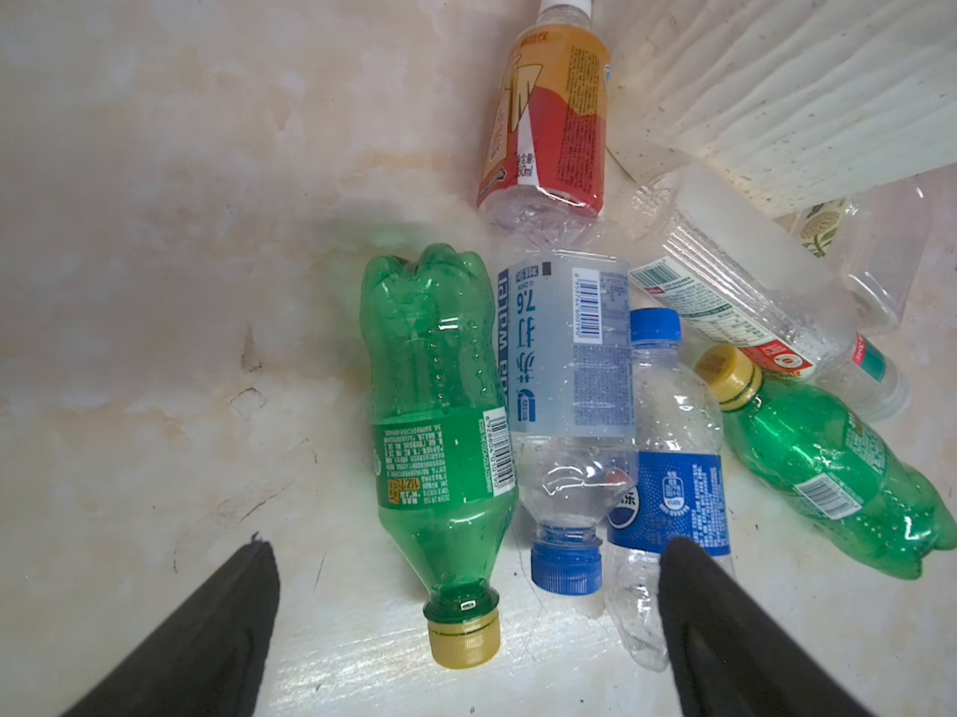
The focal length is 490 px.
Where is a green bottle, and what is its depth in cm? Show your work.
Pixel: (443, 458)
Edges: (375, 465), (509, 448)
Size in pixels = √((509 − 375)² + (465 − 448)²) = 135 px
Actual size ≈ 5.4 cm
Depth = focal length × actual size ÷ size in pixels = 490 × 5.4 ÷ 135 = 19.6 cm
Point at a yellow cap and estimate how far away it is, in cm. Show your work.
Pixel: (463, 642)
Edges: (430, 647), (500, 635)
Size in pixels = √((500 − 430)² + (647 − 635)²) = 71 px
Actual size ≈ 2.8 cm
Depth = focal length × actual size ÷ size in pixels = 490 × 2.8 ÷ 71 = 19.3 cm
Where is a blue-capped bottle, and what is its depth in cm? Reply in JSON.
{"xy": [675, 504], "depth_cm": 21.7}
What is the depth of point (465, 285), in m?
0.202
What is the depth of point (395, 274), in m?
0.201
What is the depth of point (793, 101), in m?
0.213
